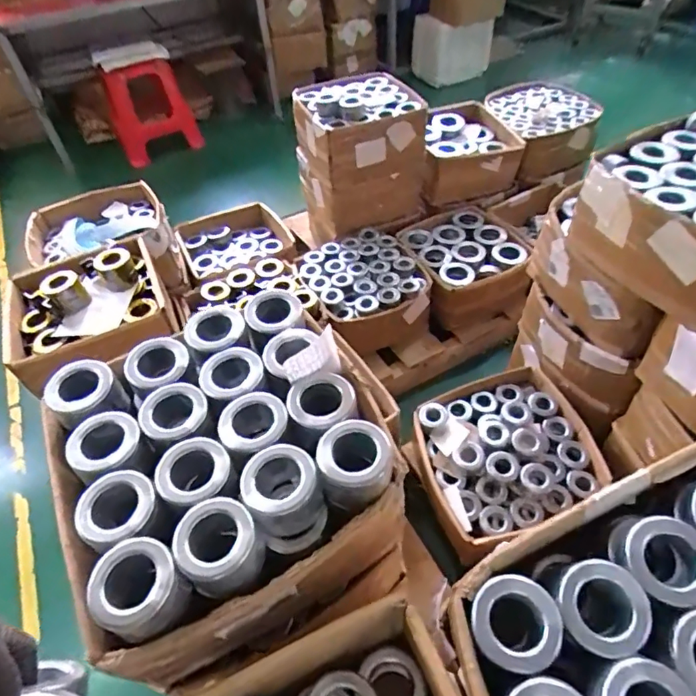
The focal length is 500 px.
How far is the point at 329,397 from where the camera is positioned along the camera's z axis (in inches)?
21.76

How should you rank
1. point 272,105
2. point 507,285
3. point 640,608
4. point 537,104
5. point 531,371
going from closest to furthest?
point 640,608 → point 531,371 → point 507,285 → point 537,104 → point 272,105

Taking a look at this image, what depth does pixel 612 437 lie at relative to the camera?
1.12m

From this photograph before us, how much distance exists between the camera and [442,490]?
102.4 cm

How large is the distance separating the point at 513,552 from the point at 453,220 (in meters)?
1.43

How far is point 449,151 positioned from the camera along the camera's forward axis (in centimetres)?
166.1

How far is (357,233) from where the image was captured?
162.1 cm

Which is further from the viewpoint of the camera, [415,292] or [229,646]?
[415,292]

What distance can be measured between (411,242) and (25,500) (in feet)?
4.43

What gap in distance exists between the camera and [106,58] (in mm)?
2095

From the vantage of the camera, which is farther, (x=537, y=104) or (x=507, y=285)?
(x=537, y=104)

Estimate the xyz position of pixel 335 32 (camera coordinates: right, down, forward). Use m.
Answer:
(-0.055, -1.411, 2.230)

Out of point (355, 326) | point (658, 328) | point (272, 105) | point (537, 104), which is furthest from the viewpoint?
point (272, 105)

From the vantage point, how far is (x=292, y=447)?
480mm

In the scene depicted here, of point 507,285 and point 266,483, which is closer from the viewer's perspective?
point 266,483

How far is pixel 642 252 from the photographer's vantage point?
0.83 metres

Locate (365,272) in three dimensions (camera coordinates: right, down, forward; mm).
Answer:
(53, -225, 1483)

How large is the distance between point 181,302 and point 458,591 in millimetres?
1129

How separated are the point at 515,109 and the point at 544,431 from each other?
4.771 feet

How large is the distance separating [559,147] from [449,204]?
24.10 inches

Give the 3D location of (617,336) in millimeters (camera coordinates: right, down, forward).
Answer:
(534, -23, 988)

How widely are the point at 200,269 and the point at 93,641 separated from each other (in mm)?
1250

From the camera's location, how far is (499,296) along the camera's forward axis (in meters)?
1.59
